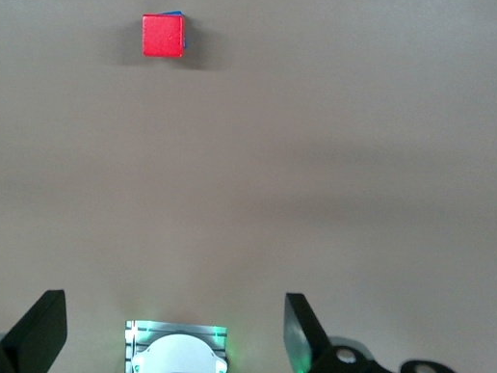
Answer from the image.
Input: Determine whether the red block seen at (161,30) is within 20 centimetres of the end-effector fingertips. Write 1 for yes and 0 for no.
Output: 0
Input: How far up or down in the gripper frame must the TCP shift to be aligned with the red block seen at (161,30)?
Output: up: 19.4 centimetres
